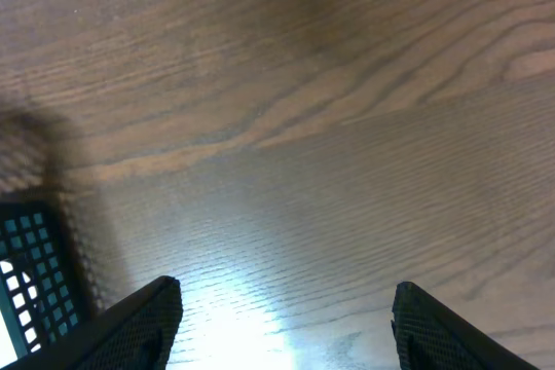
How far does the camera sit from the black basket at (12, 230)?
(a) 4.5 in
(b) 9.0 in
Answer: b
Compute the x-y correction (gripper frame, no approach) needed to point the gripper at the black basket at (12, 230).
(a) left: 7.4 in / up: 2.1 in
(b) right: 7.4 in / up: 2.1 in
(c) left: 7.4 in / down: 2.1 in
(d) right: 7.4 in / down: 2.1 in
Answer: c
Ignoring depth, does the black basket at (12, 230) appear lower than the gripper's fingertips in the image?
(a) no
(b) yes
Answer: a
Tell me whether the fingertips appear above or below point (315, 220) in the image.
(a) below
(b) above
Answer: a
